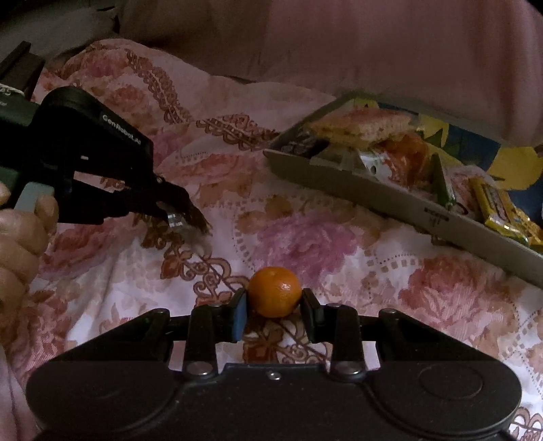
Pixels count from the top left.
The estimated depth of point column 222, row 285 from the camera is 19cm.
The estimated depth of point column 424, row 163 from the camera is 24cm.
The estimated depth of point column 206, row 196 from the camera is 26cm.
The estimated depth of point column 147, row 44 from the camera is 65cm.
